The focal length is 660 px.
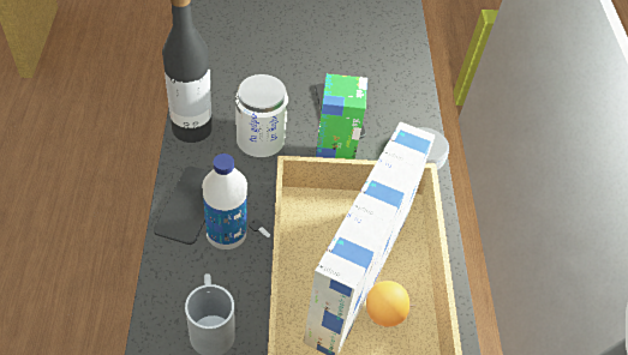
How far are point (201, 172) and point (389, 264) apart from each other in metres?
0.361

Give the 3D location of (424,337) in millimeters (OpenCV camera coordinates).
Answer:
(163, 238, 994)

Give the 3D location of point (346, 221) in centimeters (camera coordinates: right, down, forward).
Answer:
(4.1, 5.7, 85.6)

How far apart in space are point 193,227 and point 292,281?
0.615 ft

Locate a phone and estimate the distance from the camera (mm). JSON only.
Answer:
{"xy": [184, 209], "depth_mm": 1095}

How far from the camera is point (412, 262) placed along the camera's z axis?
1075mm

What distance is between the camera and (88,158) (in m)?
2.077

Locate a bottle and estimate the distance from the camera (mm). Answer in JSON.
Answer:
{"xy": [225, 204], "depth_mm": 966}

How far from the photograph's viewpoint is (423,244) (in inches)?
43.28

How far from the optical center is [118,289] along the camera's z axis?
1794mm

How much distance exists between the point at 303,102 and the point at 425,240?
0.370 meters

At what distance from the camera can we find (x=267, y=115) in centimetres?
110.5

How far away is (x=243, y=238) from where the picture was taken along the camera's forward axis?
1.065 metres

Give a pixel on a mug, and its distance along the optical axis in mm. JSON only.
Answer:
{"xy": [210, 312], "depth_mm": 973}

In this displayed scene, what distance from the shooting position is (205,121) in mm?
1177

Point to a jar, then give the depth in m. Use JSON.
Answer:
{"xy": [261, 115], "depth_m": 1.104}

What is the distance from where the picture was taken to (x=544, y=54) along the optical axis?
163.0cm
